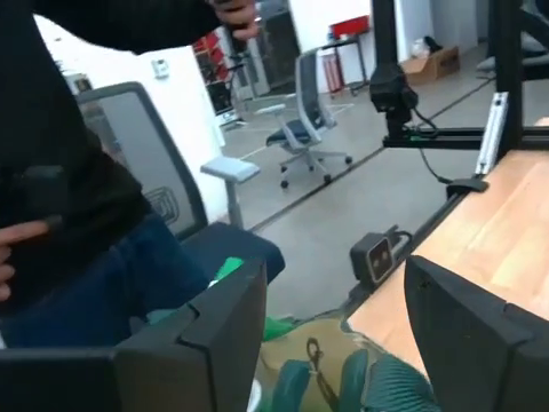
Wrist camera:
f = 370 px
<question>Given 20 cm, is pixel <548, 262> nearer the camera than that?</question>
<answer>No.</answer>
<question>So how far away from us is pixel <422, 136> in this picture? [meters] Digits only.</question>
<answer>0.794</answer>
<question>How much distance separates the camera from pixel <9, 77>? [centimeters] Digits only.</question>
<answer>50.6</answer>
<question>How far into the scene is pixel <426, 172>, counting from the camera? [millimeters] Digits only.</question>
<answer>2617</answer>
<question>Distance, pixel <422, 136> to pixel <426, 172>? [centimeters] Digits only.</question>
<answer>198.5</answer>
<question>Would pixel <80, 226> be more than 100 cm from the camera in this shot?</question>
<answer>No.</answer>
